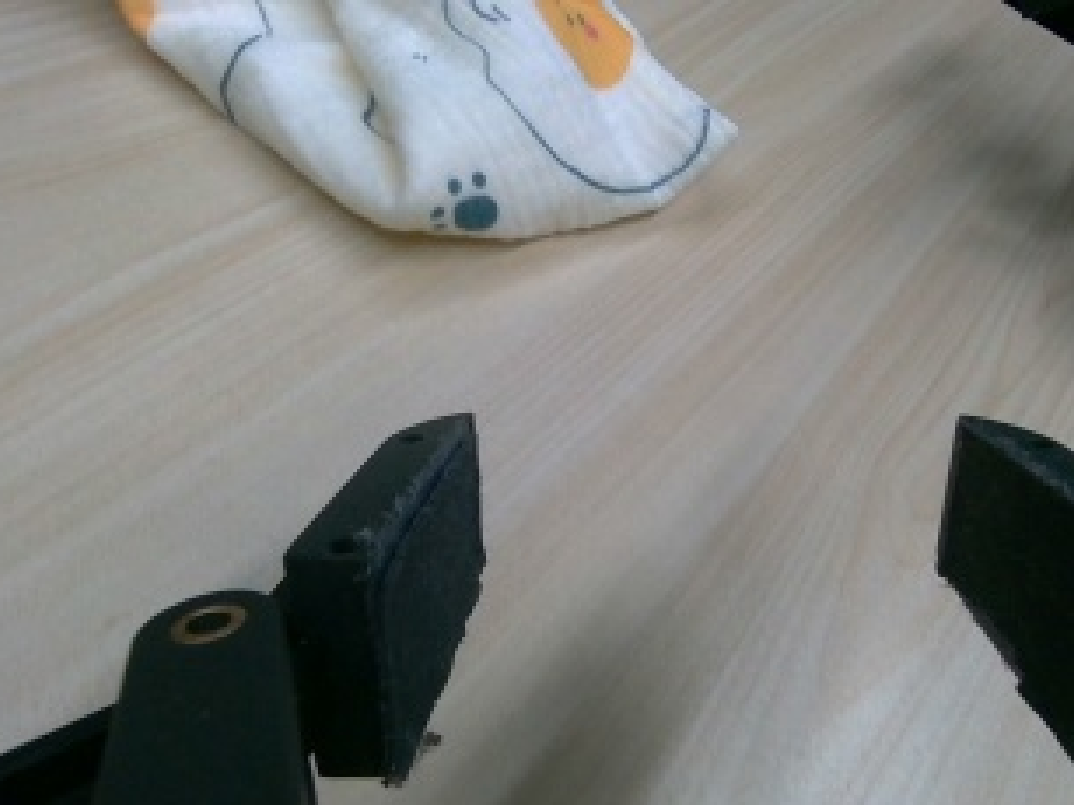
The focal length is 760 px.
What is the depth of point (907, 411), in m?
0.193
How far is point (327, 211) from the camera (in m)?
0.174
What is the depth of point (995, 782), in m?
0.144
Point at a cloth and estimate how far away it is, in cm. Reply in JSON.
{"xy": [432, 106], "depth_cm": 16.0}
